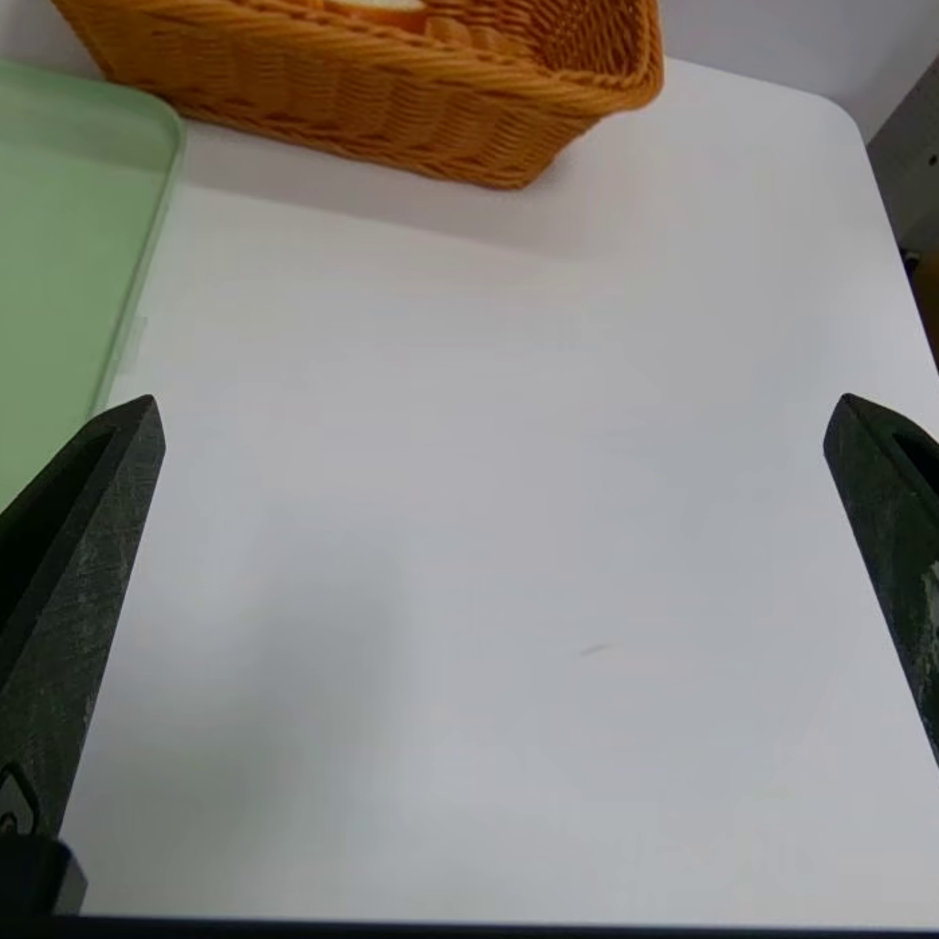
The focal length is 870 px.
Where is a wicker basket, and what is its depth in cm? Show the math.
Position in the image: (436, 105)
Edge pixels: (114, 80), (660, 80)
Size in pixels = 660 - 114 = 546 px
True size ≈ 25.4 cm
Depth = focal length * true size / size in pixels = 870 * 25.4 / 546 = 40.5 cm
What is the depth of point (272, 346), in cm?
36.8
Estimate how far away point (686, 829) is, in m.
0.299
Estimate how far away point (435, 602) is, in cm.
32.3
